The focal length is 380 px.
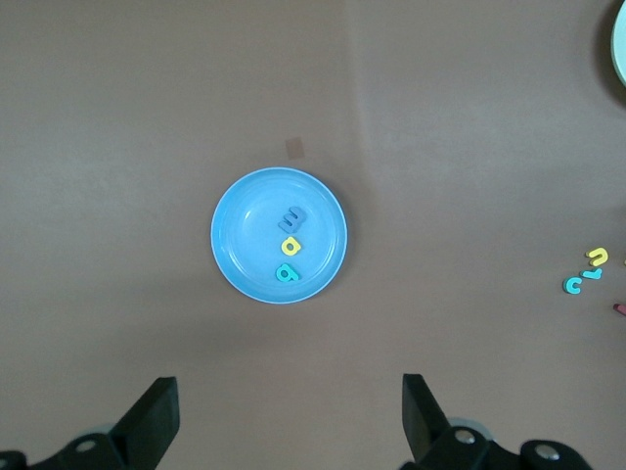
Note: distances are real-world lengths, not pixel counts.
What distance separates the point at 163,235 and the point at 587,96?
0.655 m

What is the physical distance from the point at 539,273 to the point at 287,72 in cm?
47.9

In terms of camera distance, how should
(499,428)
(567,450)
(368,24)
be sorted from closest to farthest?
1. (567,450)
2. (368,24)
3. (499,428)

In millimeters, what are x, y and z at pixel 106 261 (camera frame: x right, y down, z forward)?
(-328, 35, 589)

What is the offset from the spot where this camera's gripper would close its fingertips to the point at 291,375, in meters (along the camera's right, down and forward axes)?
(-0.028, 0.151, 0.430)

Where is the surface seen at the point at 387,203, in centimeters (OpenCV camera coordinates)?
(10.6, -5.4, 56.3)

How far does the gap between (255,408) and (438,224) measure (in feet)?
1.330

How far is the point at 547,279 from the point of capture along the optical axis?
0.565 metres

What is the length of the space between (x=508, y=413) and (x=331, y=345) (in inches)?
11.68

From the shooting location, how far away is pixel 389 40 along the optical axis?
1.777ft

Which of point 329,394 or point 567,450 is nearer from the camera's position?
point 567,450

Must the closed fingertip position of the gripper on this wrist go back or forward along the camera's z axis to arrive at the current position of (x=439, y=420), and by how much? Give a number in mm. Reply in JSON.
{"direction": "back", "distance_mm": 49}

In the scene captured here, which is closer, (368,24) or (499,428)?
(368,24)

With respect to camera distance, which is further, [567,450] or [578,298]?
[578,298]

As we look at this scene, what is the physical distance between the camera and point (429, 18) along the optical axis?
53.7 centimetres

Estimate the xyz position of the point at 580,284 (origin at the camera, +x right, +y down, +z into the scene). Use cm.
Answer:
(39.6, 6.8, 56.3)

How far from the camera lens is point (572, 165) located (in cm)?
54.8

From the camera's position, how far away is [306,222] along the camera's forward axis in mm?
565

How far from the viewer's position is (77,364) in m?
0.607

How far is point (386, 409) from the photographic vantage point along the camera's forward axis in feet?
1.947

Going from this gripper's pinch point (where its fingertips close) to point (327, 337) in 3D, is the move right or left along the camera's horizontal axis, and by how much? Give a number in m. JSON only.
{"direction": "right", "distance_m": 0.027}

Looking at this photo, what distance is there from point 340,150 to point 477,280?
0.283 metres

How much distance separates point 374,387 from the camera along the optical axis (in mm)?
591

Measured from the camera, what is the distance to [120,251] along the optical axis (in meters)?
0.586

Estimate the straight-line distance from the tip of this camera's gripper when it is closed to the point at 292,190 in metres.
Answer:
0.420

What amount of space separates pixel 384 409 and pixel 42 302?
1.870 ft

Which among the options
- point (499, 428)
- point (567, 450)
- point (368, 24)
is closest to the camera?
point (567, 450)
